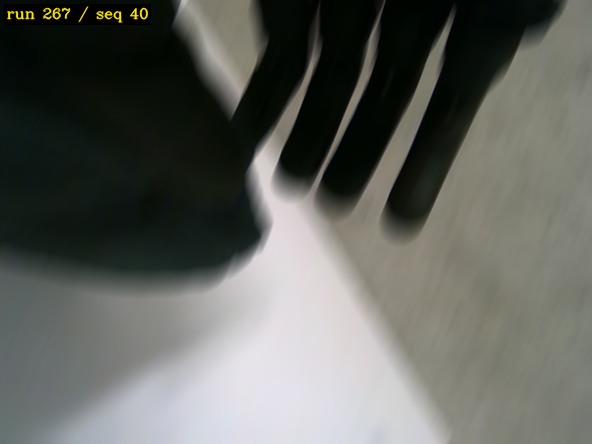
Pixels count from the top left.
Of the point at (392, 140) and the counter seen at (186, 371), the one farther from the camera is the point at (392, 140).
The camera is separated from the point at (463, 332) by fifty-one centimetres.
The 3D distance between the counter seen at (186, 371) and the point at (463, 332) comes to forty-three centimetres.
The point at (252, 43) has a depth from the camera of sixty-three centimetres.
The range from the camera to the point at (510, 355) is forty-nine centimetres.
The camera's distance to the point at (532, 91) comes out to forty-seven centimetres.
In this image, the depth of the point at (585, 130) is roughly forty-five centimetres.
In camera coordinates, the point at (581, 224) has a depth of forty-five centimetres.
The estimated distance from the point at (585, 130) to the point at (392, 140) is twenty-three centimetres.
